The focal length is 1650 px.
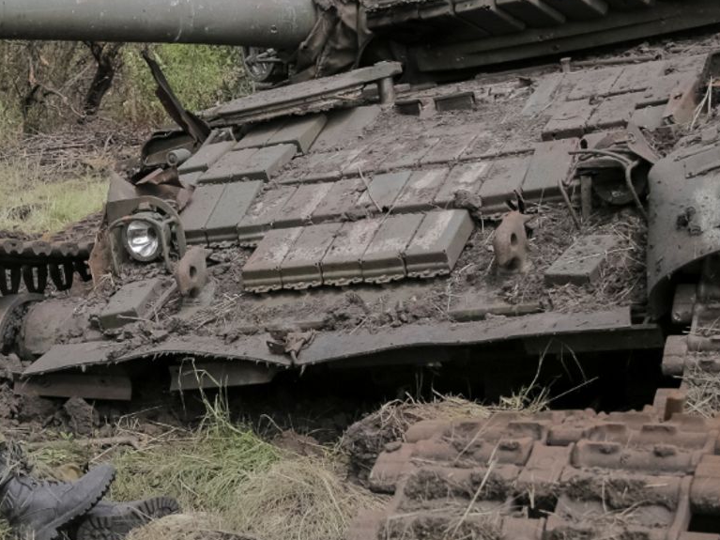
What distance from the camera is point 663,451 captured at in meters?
3.87

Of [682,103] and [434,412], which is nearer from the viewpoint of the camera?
[434,412]

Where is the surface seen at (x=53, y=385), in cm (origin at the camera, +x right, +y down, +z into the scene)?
(-133, 50, 703)

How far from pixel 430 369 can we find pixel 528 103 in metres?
1.41

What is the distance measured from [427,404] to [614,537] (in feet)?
8.46

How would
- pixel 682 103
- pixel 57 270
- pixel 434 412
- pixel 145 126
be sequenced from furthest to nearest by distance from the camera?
pixel 145 126
pixel 57 270
pixel 682 103
pixel 434 412

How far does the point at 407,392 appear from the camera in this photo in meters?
6.26

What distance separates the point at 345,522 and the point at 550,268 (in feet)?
3.83

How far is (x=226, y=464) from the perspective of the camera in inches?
252

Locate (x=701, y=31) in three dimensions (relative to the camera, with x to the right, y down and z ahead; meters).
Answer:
(1.53, -1.07, 7.58)

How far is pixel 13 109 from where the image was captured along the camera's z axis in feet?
57.8

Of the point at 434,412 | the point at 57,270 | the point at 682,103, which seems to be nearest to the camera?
the point at 434,412

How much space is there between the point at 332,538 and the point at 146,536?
2.11ft

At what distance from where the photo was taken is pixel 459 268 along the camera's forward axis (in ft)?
20.6

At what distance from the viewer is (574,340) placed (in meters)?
5.71

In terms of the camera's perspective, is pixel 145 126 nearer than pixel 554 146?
No

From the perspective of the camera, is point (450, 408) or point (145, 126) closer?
point (450, 408)

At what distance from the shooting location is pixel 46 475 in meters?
6.27

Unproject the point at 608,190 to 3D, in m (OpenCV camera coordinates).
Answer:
(0.91, -0.29, 6.18)

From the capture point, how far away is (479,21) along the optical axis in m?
7.76

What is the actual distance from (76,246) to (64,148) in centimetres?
901

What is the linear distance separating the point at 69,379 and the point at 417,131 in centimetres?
188

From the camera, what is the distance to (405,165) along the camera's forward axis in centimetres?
692
